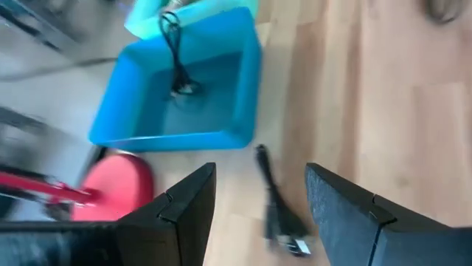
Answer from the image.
* **the blue bin at pixel (148, 121) side-to-side offset relative to the gripper:** 17.0cm left
* **sideways and up-down gripper shift to the teal bin at pixel (141, 25):** 19.0cm left, then 9.6cm up
* **forward reach from the gripper tips to the blue bin at pixel (148, 121):** 30.8cm
